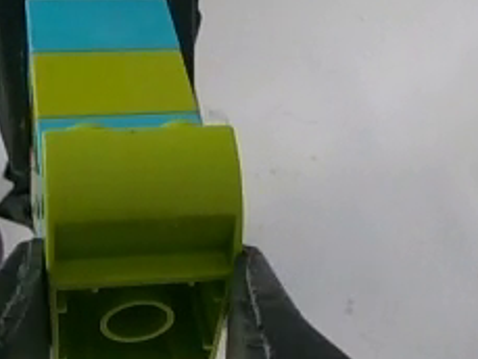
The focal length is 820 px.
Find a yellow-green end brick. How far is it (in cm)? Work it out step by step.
Position in the image: (134, 249)
Edges: (47, 254), (241, 246)
Apparent span = sqrt((241 - 47)**2 + (254 - 246)**2) = 194 px
Real span ~ 3.1 cm
Depth = focal length * real span / apparent span = 820 * 3.1 / 194 = 13.1 cm
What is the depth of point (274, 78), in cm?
63.6
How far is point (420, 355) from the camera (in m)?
0.437
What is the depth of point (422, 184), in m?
0.486
